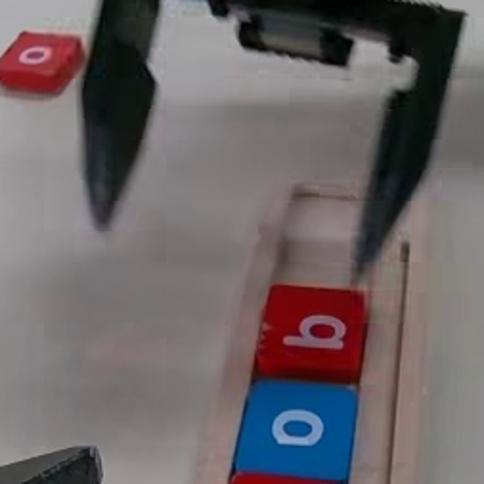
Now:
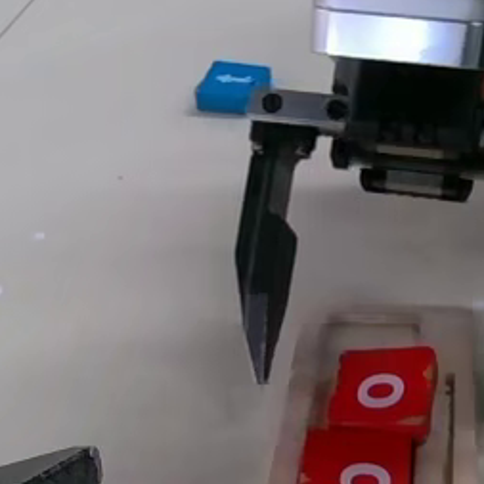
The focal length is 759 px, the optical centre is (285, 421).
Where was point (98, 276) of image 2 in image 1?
[75, 146]
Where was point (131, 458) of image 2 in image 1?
[105, 309]
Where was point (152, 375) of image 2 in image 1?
[126, 238]
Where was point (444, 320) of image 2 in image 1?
hidden
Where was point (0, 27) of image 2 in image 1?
out of view
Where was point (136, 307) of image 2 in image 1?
hidden
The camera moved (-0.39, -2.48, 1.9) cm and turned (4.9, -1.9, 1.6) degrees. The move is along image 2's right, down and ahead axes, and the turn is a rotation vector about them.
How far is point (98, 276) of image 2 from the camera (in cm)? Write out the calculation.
Same point in image 1: (75, 146)
Lens distortion: small
Without the rotation = (75, 146) rotated by (-4.9, 1.9, -1.6) degrees = (101, 225)
Parallax in y = 225 − 276 = -51 px
Pixels from centre = 225 − 421 = -196 px
Depth = (focal length × move down − pixels from centre × move ahead) ÷ parallax = (759 × (-2.48) − (-196) × 1.9) ÷ (-51) = (-1882.32 − (-372.4)) ÷ (-51) = -1509.92 ÷ (-51) = 29.6 cm
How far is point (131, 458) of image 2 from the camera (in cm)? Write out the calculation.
Same point in image 1: (105, 309)
Lens distortion: small
Without the rotation = (105, 309) rotated by (-4.9, 1.9, -1.6) degrees = (131, 380)
Parallax in y = 380 − 458 = -78 px
Pixels from centre = 380 − 421 = -41 px
Depth = (focal length × move down − pixels from centre × move ahead) ÷ parallax = (759 × (-2.48) − (-41) × 1.9) ÷ (-78) = (-1882.32 − (-77.9)) ÷ (-78) = -1804.42 ÷ (-78) = 23.1 cm
